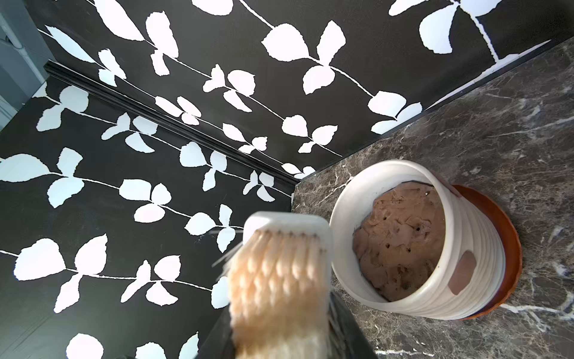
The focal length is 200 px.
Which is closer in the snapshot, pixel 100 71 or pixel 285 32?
pixel 285 32

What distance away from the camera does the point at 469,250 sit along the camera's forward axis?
222mm

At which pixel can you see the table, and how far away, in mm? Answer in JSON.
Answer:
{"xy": [511, 108], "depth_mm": 347}

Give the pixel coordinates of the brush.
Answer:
(277, 280)

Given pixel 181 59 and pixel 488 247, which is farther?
pixel 181 59

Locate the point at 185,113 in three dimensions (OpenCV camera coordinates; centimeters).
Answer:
(-34.9, -23.6, 71.2)

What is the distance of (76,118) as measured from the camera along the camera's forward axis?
2.035 feet

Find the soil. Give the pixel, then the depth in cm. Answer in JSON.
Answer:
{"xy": [398, 243], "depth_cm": 31.8}

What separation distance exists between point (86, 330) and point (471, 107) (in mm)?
1038

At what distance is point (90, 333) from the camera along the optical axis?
531 mm

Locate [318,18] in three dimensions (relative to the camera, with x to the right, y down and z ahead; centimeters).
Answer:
(6.7, -30.1, 39.1)

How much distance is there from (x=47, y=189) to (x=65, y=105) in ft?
0.812

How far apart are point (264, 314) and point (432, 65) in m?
0.556

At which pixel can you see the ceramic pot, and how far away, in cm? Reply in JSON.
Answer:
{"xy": [488, 243], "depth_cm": 24.6}

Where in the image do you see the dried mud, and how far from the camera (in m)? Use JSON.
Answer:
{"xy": [462, 271], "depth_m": 0.220}

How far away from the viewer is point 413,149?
484mm

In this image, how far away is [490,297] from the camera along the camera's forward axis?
0.264 metres

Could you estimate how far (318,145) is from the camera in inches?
28.94

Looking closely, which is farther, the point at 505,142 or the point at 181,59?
the point at 181,59

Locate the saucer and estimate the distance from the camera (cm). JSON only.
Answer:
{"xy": [511, 246], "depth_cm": 27.3}

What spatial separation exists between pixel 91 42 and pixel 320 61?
60.1 centimetres

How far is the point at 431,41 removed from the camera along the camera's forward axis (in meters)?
0.389

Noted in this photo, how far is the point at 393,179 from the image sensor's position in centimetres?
35.7
